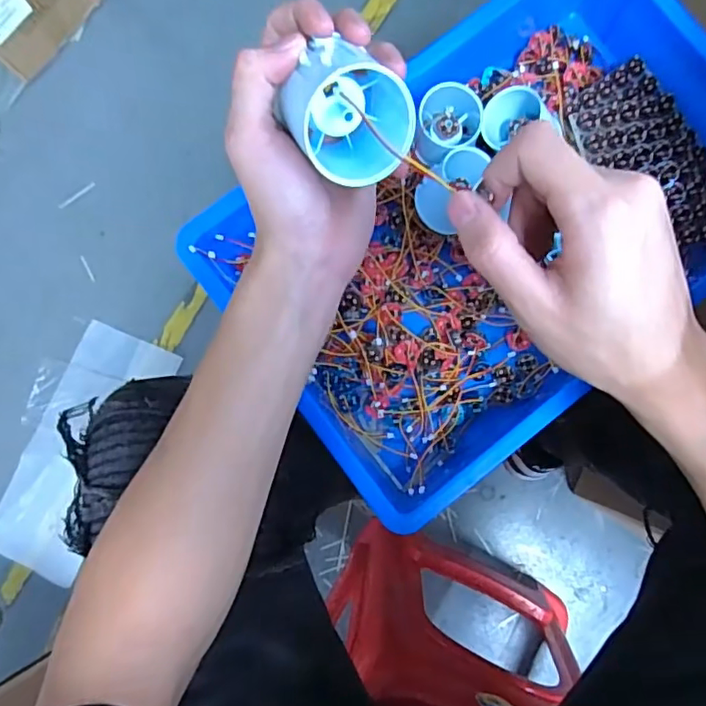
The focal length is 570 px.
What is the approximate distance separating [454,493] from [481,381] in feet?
0.351

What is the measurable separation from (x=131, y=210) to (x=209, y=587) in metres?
0.889

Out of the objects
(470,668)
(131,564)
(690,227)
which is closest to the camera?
(131,564)

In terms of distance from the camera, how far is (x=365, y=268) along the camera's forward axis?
49.7 centimetres

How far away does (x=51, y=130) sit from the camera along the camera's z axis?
1.053m

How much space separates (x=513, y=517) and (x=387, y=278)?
0.586 m

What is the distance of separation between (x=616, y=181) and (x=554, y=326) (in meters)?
0.059

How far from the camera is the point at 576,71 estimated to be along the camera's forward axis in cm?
49.8

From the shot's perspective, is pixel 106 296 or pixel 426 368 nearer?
pixel 426 368

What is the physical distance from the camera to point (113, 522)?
11.74 inches

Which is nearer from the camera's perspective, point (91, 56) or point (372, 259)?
point (372, 259)

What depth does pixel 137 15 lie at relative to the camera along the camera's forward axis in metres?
1.063

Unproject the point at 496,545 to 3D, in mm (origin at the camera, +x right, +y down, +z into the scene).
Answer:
(241, 322, 912)

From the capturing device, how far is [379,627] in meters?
0.600

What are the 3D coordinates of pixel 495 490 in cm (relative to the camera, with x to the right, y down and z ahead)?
(24.0, 23.0, 91.7)

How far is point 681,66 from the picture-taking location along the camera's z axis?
0.460 metres

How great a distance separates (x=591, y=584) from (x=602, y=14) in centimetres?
80.0

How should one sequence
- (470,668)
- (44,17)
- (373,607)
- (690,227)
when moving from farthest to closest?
(44,17)
(373,607)
(470,668)
(690,227)

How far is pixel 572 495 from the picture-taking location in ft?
2.941

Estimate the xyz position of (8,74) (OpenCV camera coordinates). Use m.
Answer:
(-0.590, -0.480, 1.067)

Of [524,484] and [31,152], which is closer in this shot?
[524,484]

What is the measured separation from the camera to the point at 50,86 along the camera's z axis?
41.71 inches

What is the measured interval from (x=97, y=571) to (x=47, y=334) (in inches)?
34.12
